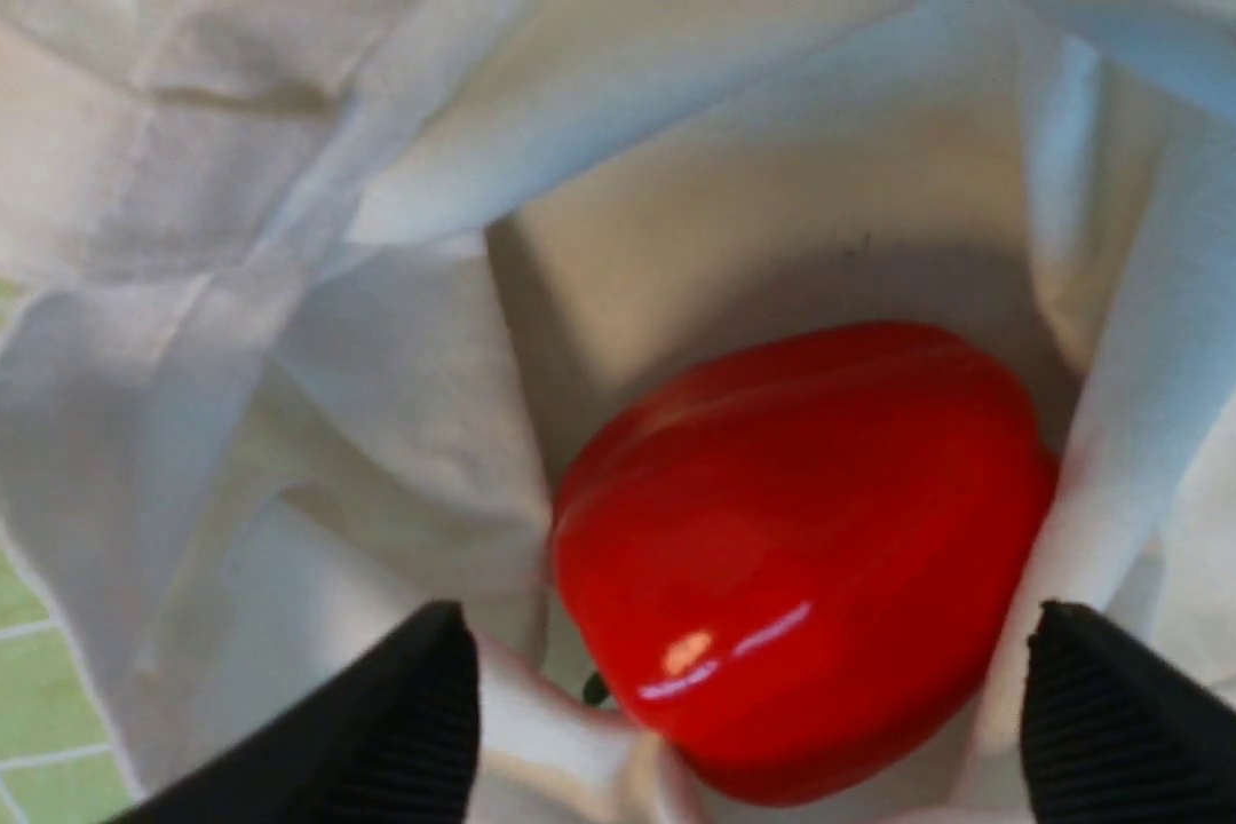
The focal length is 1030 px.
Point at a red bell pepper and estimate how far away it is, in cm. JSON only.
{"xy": [800, 510], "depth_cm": 15.0}
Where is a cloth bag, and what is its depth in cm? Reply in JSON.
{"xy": [205, 490], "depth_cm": 16.0}
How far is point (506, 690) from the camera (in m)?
0.163
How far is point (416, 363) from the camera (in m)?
0.175
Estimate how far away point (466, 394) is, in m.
0.178
